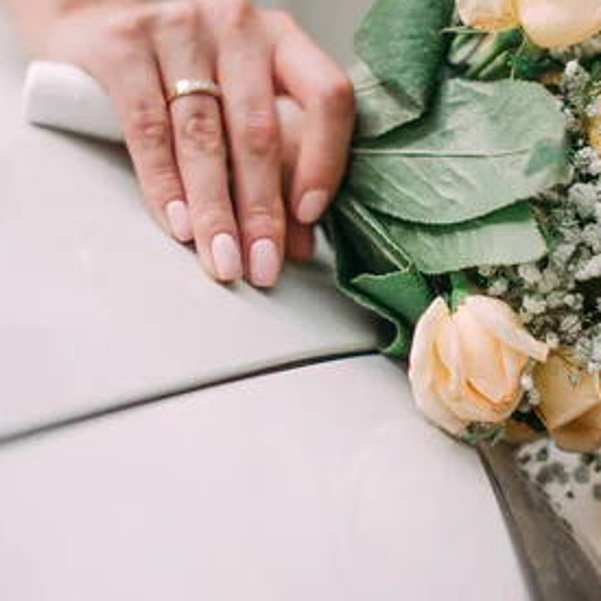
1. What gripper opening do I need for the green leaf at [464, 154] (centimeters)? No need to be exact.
5 centimeters
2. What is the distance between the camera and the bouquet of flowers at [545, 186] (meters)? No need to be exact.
0.56 meters
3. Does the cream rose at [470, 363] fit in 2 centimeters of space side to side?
Nope
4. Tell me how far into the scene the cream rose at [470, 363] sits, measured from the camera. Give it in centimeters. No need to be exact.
55 centimeters
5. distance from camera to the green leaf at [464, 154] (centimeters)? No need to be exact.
59 centimeters
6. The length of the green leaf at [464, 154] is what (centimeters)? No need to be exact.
8 centimeters
